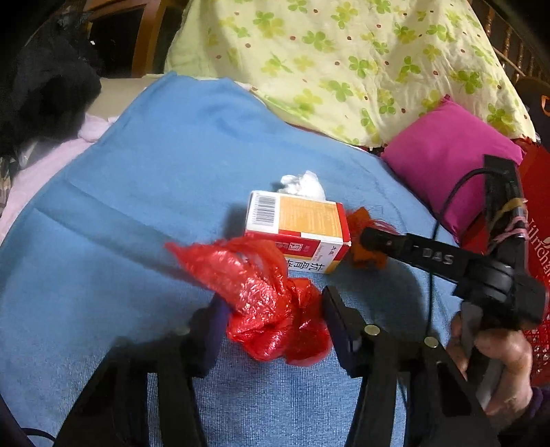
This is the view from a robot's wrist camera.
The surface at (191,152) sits 27.1 cm from the camera.
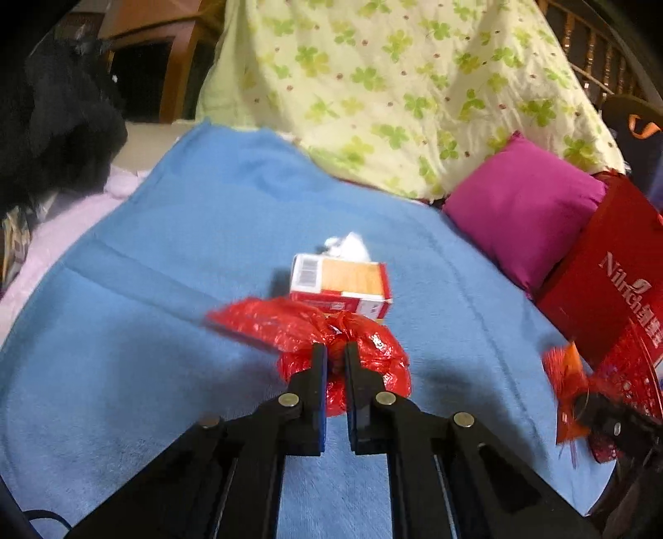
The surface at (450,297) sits 30.5 cm from the camera.
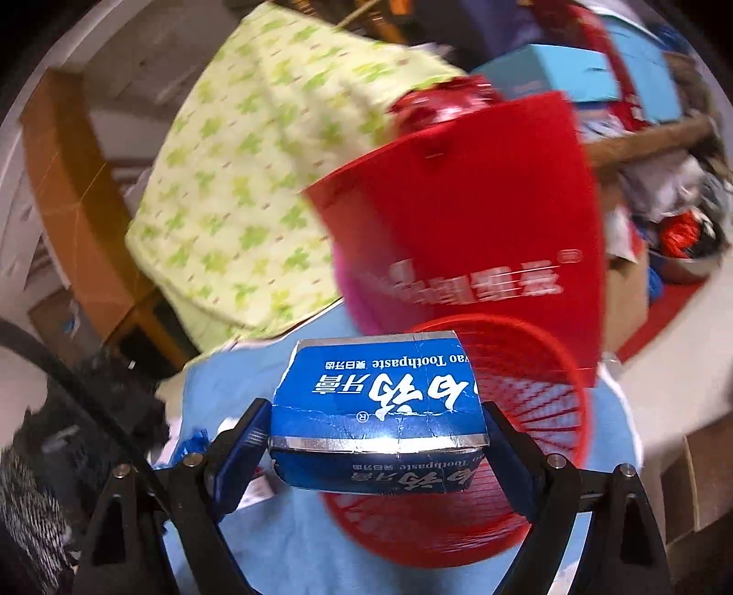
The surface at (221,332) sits 118.0 cm from the camera.
